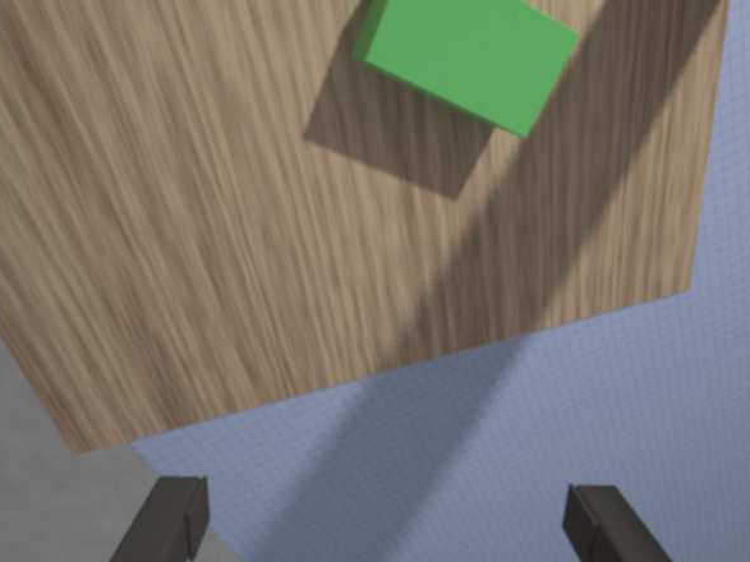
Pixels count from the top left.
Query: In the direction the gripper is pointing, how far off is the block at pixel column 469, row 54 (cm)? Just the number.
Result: 14.7
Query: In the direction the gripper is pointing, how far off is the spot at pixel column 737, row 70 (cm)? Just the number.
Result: 21.9
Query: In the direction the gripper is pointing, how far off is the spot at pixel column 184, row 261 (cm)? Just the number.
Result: 17.4
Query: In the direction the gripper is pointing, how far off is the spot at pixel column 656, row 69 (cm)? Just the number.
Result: 20.7
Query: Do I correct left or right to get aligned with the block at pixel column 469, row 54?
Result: right
